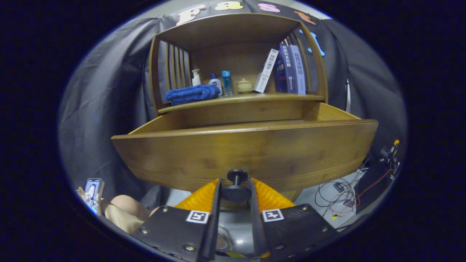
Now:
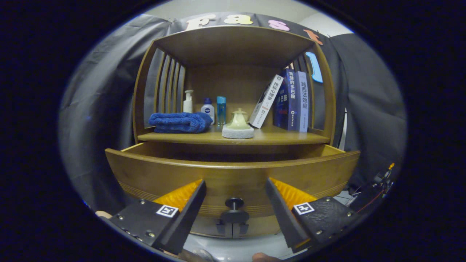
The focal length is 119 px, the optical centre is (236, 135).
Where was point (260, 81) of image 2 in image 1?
[259, 55]
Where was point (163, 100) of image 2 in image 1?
[174, 80]
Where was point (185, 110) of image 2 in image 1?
[195, 85]
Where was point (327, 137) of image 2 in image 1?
[322, 96]
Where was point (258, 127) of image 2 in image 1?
[261, 92]
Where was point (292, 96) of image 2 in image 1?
[288, 65]
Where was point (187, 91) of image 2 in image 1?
[194, 71]
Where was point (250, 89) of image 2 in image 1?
[251, 63]
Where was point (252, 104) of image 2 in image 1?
[254, 75]
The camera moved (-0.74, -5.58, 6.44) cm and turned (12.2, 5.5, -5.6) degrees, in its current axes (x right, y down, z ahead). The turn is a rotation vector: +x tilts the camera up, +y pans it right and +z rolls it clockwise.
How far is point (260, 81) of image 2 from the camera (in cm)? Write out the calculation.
Same point in image 1: (259, 55)
Lens distortion: too large to triangulate
Depth ≈ 54.8 cm
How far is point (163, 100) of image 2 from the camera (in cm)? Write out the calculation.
Same point in image 1: (174, 80)
Lens distortion: too large to triangulate
Depth ≈ 36.7 cm
